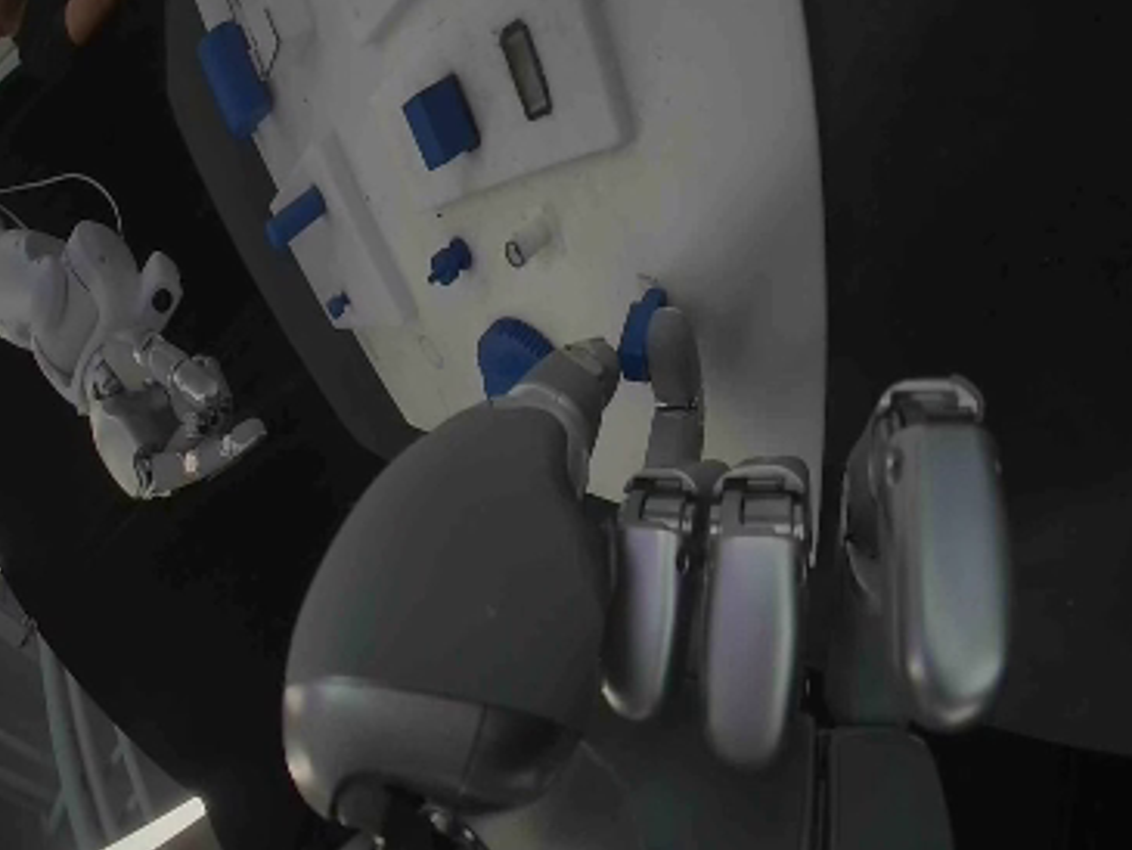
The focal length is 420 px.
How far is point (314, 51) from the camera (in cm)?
15.3
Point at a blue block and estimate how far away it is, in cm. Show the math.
Position in the image: (438, 116)
Opposite edges: (427, 89), (455, 154)
Apparent span = √((455 - 427)² + (154 - 89)²) = 71 px
True span ≈ 2.0 cm
Distance = focal length × true span / apparent span = 420 × 2.0 / 71 = 11.8 cm
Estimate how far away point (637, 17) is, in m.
0.086
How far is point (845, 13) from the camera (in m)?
0.063
